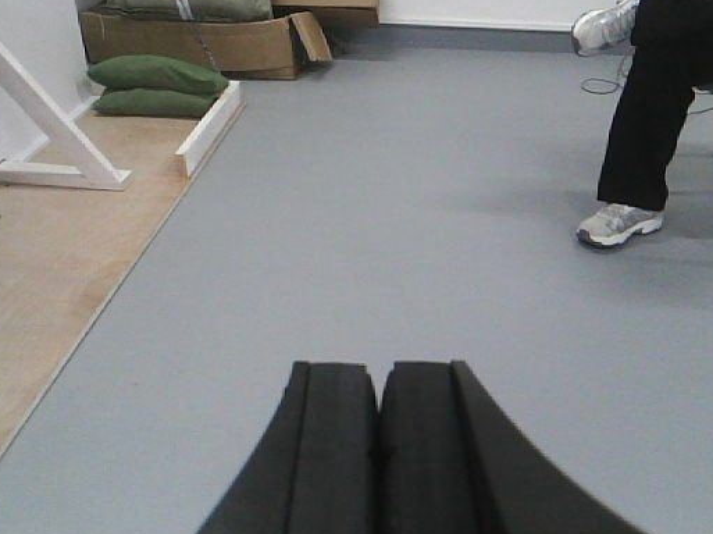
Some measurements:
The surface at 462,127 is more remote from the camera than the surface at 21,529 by 1.37 meters.
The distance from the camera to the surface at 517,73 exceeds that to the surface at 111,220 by 1.11 meters.
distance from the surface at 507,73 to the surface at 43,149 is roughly 1.91 meters
